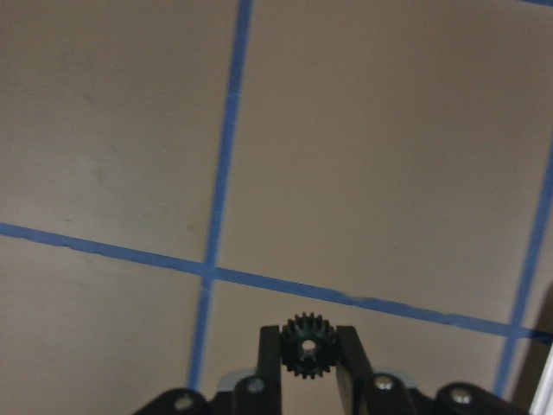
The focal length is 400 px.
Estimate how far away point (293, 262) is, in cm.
31.4
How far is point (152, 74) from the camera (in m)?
0.297
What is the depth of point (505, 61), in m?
0.281
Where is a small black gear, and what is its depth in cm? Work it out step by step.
Location: (308, 337)
Endpoints: (280, 347), (336, 344)
Apparent size = √((336 − 280)² + (347 − 344)²) = 56 px
True size ≈ 2.1 cm
Depth = focal length × true size ÷ apparent size = 400 × 2.1 ÷ 56 = 15.0 cm
